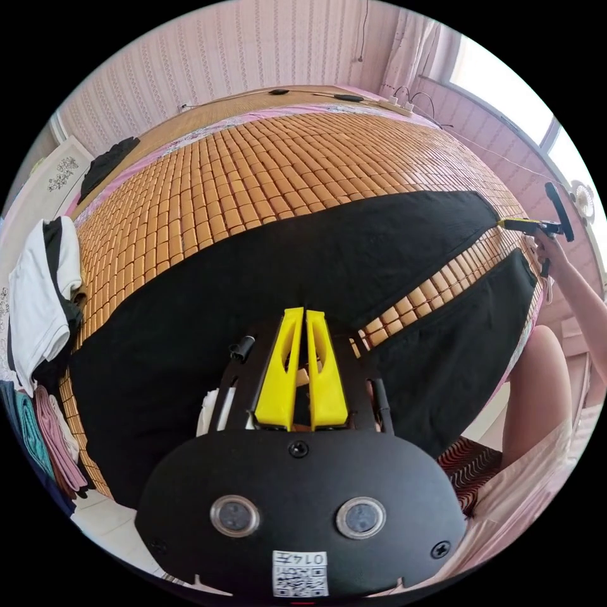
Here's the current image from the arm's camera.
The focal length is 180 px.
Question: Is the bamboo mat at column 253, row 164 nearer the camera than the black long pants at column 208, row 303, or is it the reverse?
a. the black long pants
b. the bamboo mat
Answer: a.

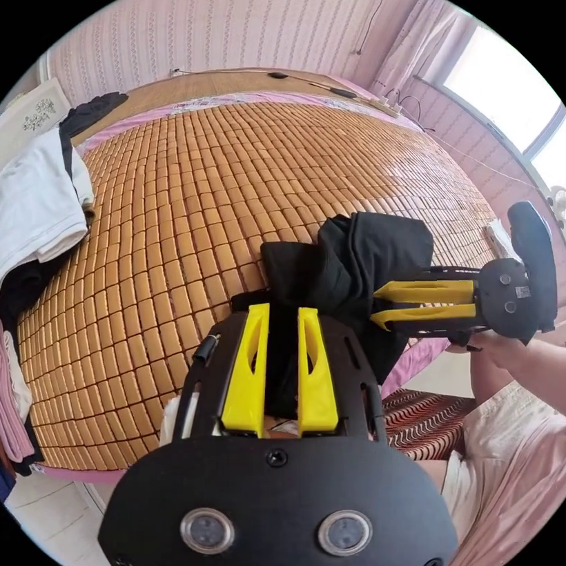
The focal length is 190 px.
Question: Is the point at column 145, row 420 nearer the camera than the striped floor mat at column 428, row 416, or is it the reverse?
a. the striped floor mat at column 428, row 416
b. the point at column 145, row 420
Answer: b.

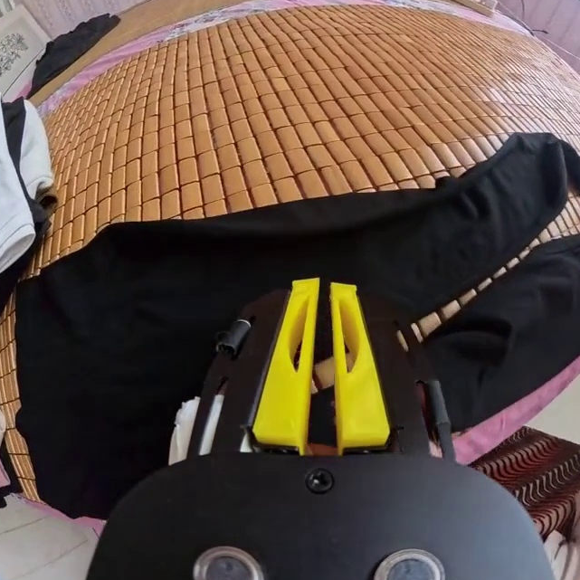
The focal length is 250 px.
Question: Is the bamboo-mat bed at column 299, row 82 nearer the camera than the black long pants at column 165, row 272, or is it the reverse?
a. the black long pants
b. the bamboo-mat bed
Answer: a.

